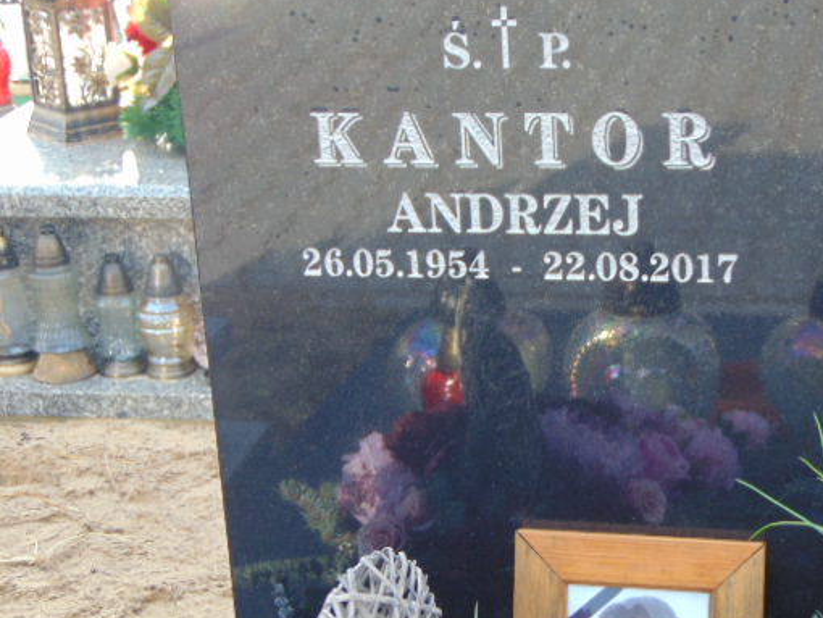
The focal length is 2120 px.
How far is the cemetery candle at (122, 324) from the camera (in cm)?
385.0
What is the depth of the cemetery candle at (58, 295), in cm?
383.4
